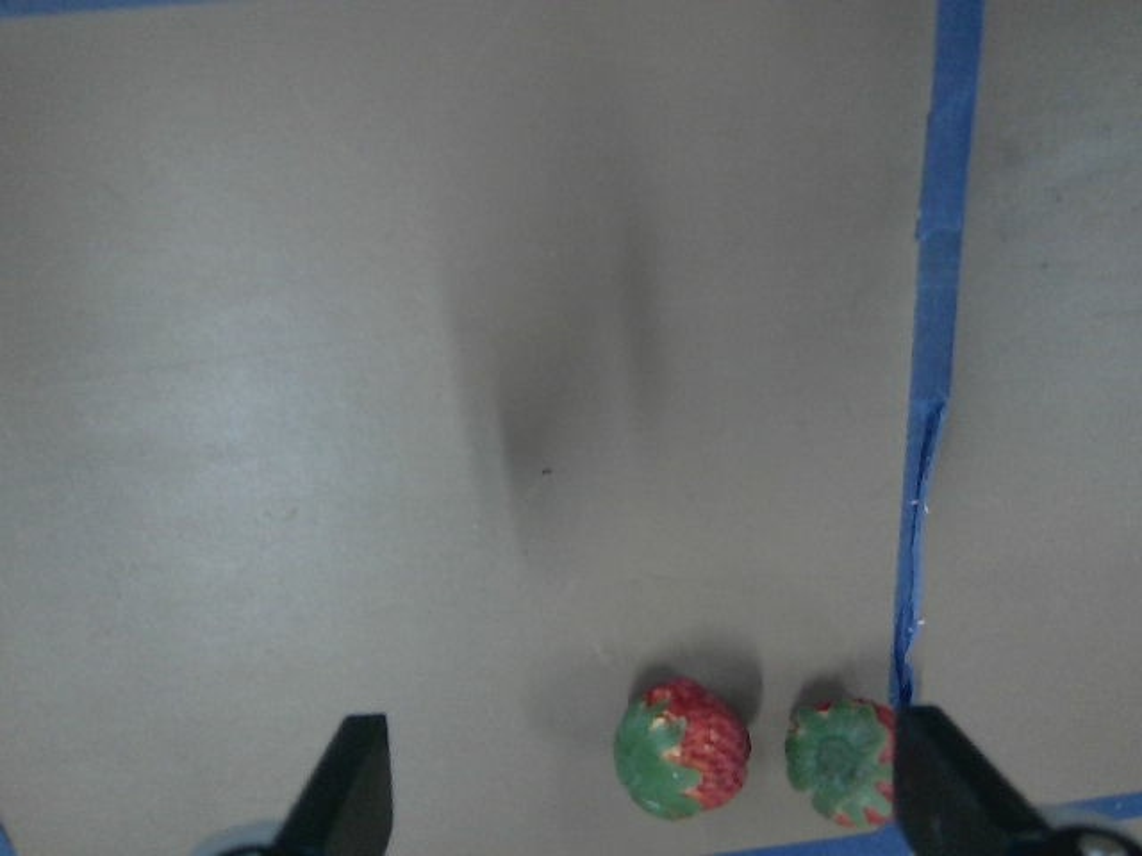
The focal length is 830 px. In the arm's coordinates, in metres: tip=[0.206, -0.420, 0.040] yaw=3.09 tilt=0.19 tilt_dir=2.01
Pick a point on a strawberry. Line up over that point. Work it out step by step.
Strawberry: pixel (680, 740)
Going straight down, the gripper lands at: (605, 611)
Gap right in the image ≈ 0.014 m
Gap up in the image ≈ -0.023 m
Image right, in the arm's axes = (cos(yaw), sin(yaw)) = (cos(3.09), sin(3.09)) = (-0.999, 0.052)
Image up, in the arm's axes = (-sin(yaw), cos(yaw)) = (-0.052, -0.999)
Move = gap right × image right + gap up × image up = 0.014 × (-0.999, 0.052) + (-0.023) × (-0.052, -0.999) = (-0.013, 0.024) m
New position = tip + move = (0.206, -0.420) + (-0.013, 0.024) = (0.193, -0.396) m
Distance to move = √((-0.013)² + 0.024²) = 0.027 m
Already lined up (within 0.02 m)? 0.027 ≥ 0.02, so no
